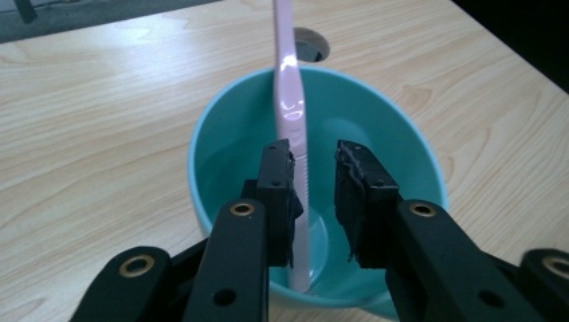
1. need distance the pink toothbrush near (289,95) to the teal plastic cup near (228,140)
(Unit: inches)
1.3 inches.
